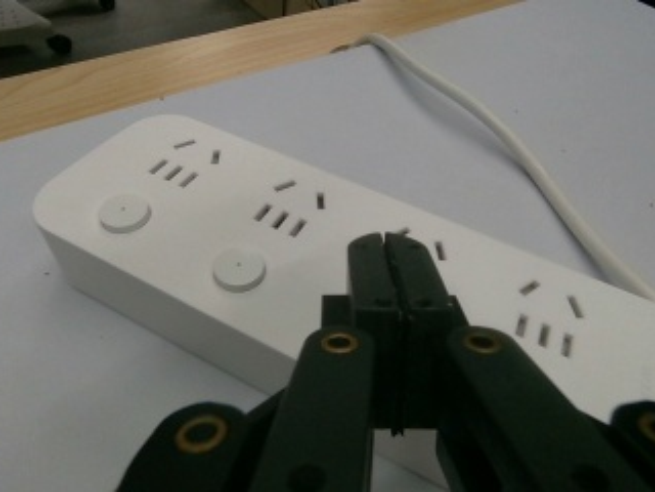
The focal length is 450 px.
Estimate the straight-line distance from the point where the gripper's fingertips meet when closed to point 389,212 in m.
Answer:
0.039

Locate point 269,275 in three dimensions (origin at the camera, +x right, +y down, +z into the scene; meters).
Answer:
(-0.017, 0.008, 0.127)

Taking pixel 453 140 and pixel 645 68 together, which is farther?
pixel 645 68

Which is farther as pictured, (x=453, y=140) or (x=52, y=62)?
(x=52, y=62)

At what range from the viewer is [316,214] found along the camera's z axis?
0.471 ft

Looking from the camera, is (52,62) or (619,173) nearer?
(619,173)

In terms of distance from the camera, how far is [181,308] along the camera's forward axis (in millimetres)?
124

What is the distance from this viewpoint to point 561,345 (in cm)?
11.9

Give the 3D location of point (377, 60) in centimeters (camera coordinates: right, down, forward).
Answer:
(3.1, -11.4, 27.1)

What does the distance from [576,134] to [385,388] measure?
21.8 centimetres

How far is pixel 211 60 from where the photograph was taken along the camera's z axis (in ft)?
0.973

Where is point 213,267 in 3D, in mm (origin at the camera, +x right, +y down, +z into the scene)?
(-32, 6, 125)

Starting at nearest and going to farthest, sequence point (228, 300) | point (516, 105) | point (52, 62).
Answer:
point (228, 300) → point (516, 105) → point (52, 62)

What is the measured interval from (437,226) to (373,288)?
6.7 cm

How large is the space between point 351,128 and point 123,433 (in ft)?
0.542

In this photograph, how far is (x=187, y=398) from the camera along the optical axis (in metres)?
0.134

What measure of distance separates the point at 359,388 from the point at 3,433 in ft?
0.390

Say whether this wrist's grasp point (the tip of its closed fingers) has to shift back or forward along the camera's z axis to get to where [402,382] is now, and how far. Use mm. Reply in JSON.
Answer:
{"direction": "back", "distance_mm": 34}

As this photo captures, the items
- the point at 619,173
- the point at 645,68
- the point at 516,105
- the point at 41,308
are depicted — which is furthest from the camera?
the point at 645,68

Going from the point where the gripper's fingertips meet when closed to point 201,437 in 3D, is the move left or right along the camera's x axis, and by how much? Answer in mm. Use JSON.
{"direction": "left", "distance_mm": 29}

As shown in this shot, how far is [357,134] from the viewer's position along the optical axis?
0.729 ft

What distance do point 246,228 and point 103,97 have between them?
18.4 cm

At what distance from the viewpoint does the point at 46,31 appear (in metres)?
1.322

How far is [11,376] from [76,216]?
2.05 inches

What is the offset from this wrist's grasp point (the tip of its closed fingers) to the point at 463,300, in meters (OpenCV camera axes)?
(0.027, 0.008, 0.013)

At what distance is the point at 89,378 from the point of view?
136 mm

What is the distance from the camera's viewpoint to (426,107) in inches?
9.54
